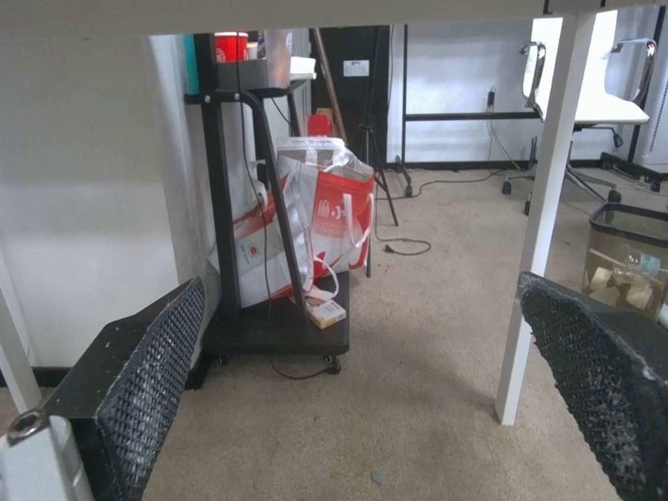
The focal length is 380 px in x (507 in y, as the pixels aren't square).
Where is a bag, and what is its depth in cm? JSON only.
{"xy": [334, 186], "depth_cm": 112.2}
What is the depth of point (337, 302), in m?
1.122
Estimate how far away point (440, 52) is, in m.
2.462
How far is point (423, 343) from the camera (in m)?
1.147
